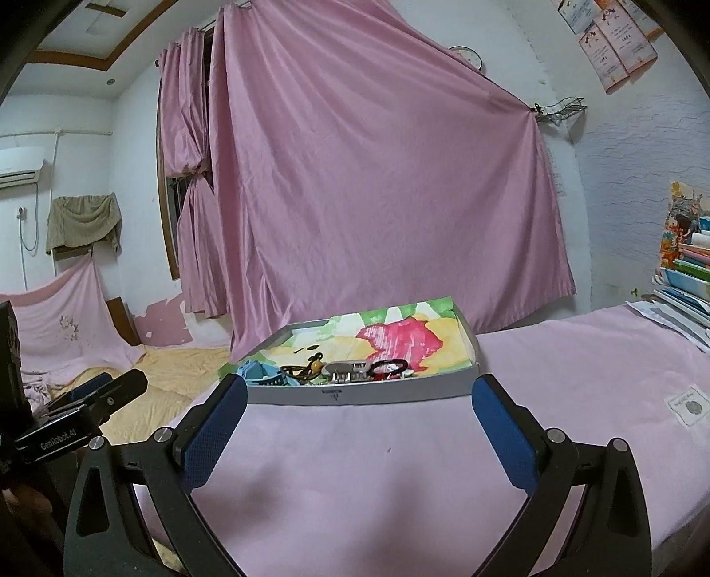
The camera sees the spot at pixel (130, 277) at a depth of 180.7 cm.
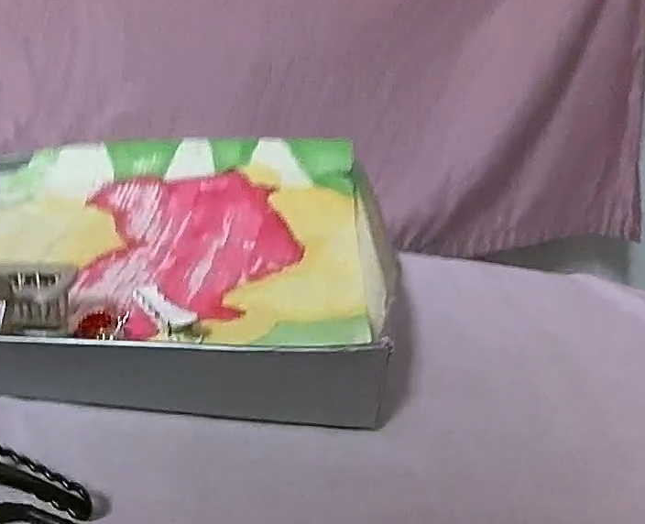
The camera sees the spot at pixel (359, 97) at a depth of 99.2 cm.
